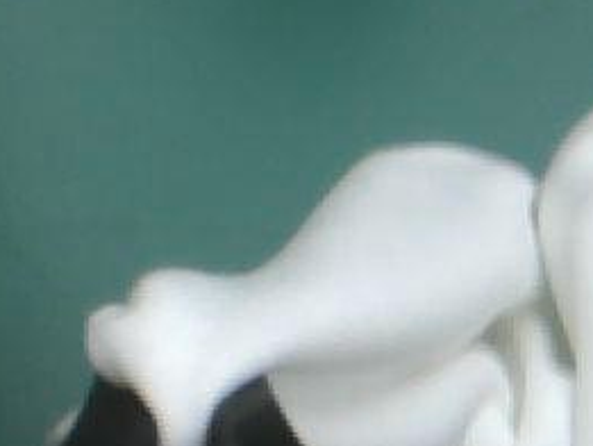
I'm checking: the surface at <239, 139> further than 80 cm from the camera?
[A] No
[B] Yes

A

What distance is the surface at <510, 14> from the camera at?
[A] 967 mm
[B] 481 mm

B

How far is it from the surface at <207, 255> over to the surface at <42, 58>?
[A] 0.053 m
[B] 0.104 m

B

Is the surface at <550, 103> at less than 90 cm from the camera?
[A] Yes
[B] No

A

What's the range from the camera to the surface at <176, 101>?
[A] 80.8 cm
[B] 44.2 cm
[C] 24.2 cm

B

